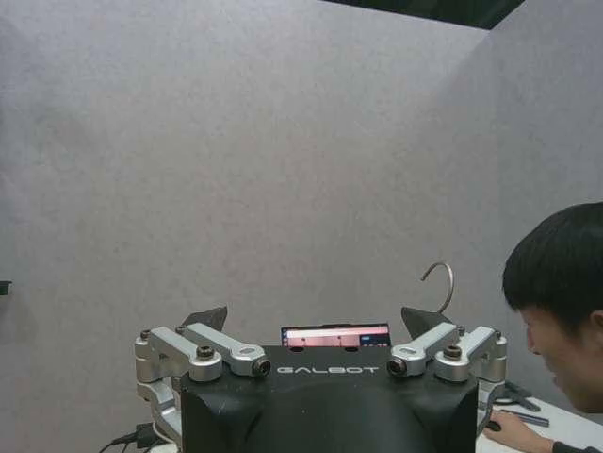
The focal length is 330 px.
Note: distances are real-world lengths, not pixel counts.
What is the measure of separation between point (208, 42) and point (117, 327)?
0.871 m

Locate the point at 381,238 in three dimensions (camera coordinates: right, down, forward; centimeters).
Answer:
(25.8, 7.4, 104.0)

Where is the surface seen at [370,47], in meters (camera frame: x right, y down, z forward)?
(0.232, -0.549, 1.065)

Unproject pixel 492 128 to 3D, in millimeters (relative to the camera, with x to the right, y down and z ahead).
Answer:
(650, -292, 1098)

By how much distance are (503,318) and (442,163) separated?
1.746 feet

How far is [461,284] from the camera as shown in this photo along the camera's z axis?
40.86 inches

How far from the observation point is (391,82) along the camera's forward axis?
107.5cm

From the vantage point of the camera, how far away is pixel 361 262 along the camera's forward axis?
1.027 meters

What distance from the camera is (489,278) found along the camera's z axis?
1043 mm

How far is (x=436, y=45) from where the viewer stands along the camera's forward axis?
3.621 feet

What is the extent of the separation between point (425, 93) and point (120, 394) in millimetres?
1277

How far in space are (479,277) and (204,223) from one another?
883 millimetres

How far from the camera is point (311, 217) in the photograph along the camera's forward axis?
39.85 inches

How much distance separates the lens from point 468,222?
3.497 ft

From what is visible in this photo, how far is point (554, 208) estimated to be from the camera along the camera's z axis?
0.883 m

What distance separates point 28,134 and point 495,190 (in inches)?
55.39

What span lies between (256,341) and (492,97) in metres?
1.107

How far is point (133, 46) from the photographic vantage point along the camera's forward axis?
96.1 centimetres
